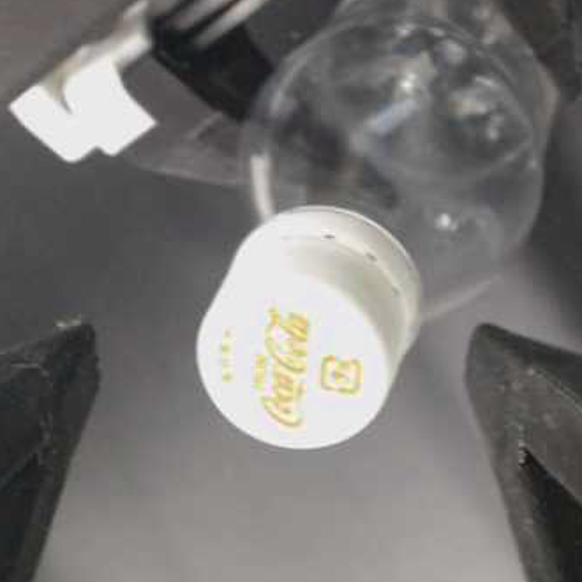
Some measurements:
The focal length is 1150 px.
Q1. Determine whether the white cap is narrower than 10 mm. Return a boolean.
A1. False

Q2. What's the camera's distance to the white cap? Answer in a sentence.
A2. It's roughly 174 mm from the lens.

